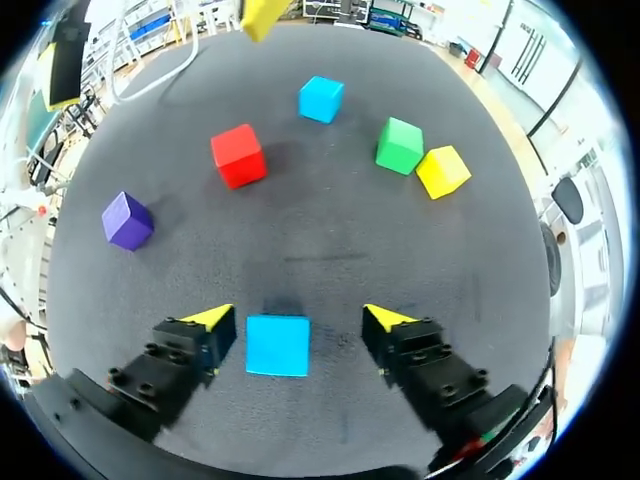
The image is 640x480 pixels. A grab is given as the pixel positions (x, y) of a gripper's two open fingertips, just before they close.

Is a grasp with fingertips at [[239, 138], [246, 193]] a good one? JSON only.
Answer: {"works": true}

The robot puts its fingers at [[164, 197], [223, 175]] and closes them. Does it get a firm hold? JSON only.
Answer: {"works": false, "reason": "finger_hits_object"}

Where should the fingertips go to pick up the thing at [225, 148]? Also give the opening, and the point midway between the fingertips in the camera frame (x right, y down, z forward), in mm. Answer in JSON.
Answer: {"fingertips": [[209, 176], [274, 151]], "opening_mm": 53, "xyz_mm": [-48, -52, 147]}

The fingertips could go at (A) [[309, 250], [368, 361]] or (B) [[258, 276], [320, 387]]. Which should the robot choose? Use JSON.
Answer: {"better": "B", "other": "misses"}

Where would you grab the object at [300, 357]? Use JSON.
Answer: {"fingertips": [[237, 334], [327, 339]]}

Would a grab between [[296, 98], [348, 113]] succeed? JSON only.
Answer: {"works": true}

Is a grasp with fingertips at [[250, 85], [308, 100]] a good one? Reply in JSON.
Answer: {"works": false, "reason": "finger_hits_object"}

